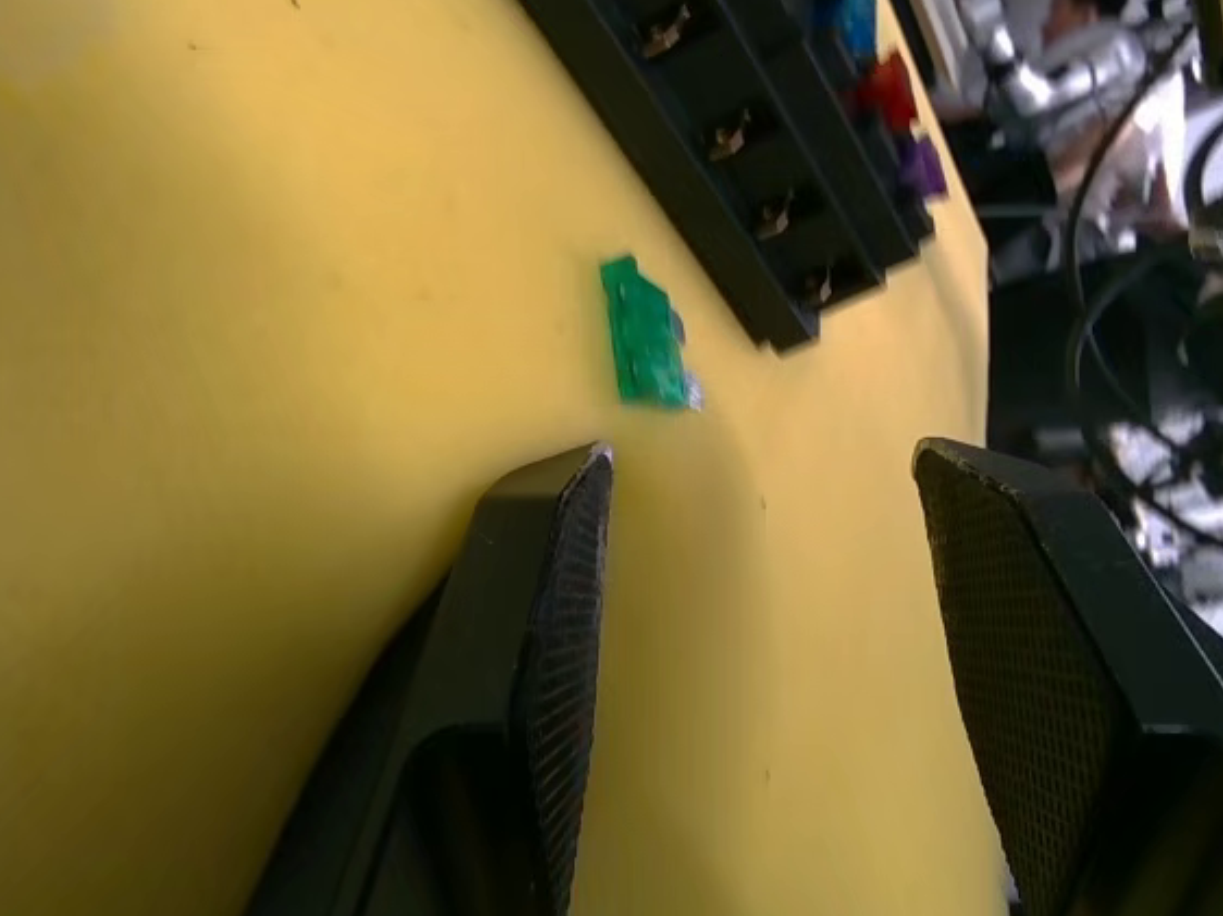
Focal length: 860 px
1. Please estimate the real-world length of the green fuse, taking its longest visible dimension.
About 2.1 cm.
